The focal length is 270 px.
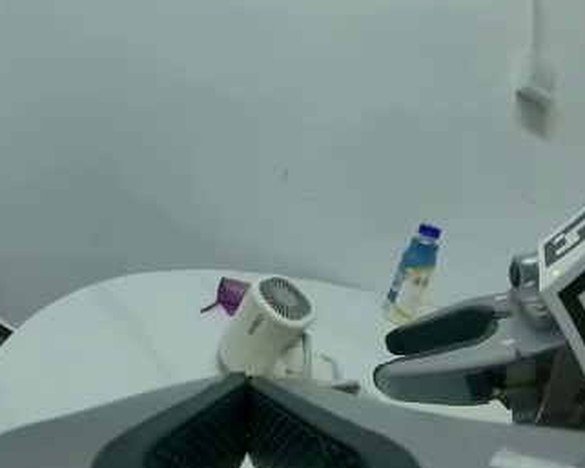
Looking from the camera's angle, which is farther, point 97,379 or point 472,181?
point 472,181

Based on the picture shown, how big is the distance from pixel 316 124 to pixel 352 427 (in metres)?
0.61

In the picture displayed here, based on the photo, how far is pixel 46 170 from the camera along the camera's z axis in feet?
2.17

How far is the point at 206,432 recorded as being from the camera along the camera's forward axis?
6.9cm

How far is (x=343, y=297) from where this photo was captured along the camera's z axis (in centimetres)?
61.4

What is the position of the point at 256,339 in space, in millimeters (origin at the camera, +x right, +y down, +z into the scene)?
(-35, 107, 263)

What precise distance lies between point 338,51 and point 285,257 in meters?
0.50

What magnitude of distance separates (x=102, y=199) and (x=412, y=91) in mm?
849

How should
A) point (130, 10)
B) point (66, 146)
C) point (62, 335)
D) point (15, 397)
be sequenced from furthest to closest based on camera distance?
point (66, 146) → point (130, 10) → point (62, 335) → point (15, 397)

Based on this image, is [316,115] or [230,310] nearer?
[230,310]

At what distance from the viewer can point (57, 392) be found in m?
0.20

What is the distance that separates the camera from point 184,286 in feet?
1.60

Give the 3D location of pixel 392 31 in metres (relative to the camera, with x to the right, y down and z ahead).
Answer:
(0.240, -0.453, 0.543)

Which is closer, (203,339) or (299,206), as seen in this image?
(203,339)

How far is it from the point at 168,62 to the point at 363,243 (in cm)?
65.6

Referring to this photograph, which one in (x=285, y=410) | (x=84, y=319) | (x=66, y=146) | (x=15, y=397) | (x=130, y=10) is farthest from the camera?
(x=66, y=146)

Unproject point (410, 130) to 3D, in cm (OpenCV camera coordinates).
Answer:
(27.0, -23.2, 59.3)

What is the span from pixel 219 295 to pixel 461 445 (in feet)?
1.48

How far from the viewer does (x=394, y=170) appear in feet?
2.02

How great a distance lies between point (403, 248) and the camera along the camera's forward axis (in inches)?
25.75

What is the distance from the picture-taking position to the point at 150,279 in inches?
18.77

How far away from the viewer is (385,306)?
57.1 cm

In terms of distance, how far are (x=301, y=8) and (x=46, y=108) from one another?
31.70 inches
